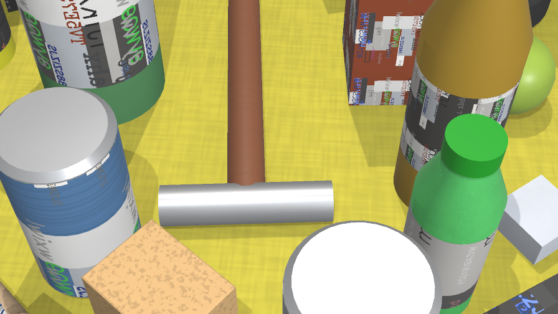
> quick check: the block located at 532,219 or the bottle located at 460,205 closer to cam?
the bottle
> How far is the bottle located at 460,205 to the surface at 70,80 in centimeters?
28.1 centimetres
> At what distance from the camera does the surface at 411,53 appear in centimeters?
54.9 centimetres
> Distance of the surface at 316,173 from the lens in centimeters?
55.0 centimetres
